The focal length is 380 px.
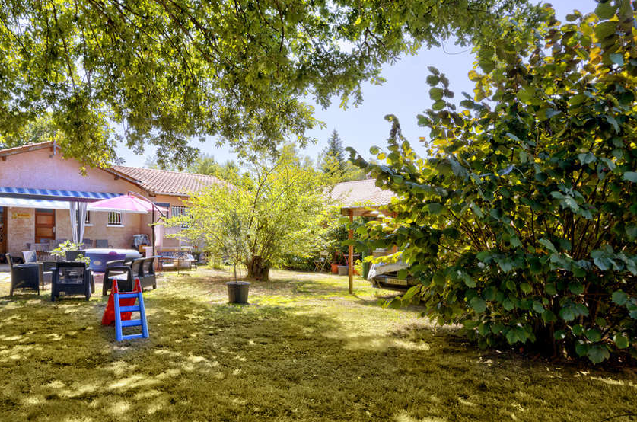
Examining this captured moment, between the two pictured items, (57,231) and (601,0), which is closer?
(601,0)

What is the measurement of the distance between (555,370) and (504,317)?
2.41 feet

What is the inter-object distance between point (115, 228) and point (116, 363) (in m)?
16.3

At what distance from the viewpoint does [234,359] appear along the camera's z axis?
4.33 metres

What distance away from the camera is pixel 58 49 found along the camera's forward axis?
6.37 m

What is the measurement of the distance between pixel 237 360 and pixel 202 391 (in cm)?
95

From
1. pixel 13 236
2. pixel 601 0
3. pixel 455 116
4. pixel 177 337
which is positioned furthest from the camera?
pixel 13 236

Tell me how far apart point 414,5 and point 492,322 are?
3.50 metres

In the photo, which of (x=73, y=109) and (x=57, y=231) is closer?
(x=73, y=109)

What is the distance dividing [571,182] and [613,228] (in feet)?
1.67

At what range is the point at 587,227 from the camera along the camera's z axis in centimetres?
429

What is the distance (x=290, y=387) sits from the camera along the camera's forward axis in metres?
3.58

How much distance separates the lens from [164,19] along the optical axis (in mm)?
7084

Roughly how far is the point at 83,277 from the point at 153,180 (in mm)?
15155

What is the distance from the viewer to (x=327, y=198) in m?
12.6

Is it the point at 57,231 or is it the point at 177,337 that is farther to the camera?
the point at 57,231

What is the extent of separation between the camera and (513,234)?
3.57 meters

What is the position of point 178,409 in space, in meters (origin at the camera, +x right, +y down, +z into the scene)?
(-1.19, 1.67, 2.93)

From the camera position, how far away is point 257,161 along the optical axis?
11.5 m

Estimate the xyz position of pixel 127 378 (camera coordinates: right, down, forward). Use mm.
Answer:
(-1964, 1714, 3520)

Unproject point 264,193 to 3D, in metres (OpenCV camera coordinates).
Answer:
(-1.79, -0.54, 11.91)

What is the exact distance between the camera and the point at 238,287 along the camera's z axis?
25.6ft

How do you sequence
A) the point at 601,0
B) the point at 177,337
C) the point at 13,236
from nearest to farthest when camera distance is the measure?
the point at 601,0, the point at 177,337, the point at 13,236
